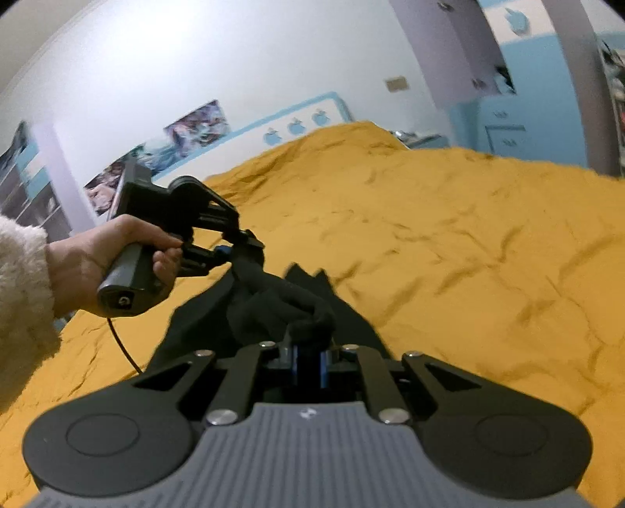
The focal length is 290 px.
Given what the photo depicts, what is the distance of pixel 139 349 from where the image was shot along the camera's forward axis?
468mm

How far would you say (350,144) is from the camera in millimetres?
1429

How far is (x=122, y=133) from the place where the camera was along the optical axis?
1.665m

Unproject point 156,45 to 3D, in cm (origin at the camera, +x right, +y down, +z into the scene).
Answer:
(-111.7, -155.6, 144.0)

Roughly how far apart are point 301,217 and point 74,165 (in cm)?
216.5

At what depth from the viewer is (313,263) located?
48.9cm

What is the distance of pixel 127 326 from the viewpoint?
619mm

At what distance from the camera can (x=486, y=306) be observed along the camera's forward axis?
0.707ft

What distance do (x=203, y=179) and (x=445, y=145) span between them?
1571 millimetres

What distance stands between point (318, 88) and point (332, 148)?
1.947ft

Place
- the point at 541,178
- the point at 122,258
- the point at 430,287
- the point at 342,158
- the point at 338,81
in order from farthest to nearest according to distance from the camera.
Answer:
the point at 338,81 → the point at 342,158 → the point at 541,178 → the point at 430,287 → the point at 122,258

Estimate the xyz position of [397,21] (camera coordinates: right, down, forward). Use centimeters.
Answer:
(59.9, -171.3, 149.7)

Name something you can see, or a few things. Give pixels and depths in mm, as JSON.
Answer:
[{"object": "yellow bedspread", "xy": [449, 242], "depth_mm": 350}]

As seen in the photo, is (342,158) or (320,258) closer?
(320,258)

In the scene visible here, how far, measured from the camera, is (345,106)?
1.752 m

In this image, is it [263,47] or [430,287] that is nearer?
[430,287]

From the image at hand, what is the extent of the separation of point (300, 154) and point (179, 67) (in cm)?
114.2

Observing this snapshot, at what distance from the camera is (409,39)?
1.240m
